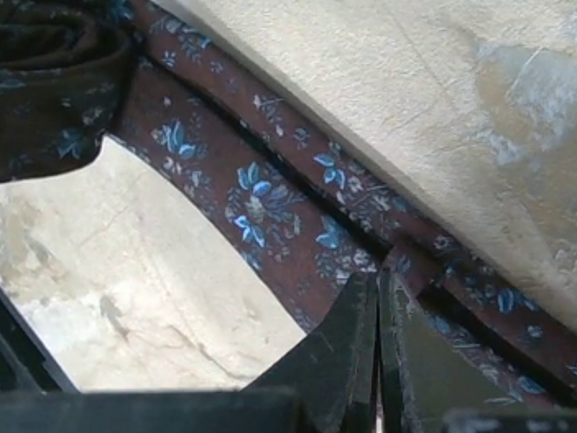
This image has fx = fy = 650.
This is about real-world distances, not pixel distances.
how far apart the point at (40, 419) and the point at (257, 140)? 16.5 cm.
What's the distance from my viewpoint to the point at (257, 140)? 19.7 cm.
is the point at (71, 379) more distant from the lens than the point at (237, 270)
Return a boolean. True
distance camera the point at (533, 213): 15.1 cm.
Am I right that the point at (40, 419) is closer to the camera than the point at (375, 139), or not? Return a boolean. True
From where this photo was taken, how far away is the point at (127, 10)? 20.7 cm.
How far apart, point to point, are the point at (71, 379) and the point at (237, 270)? 16.3 cm.
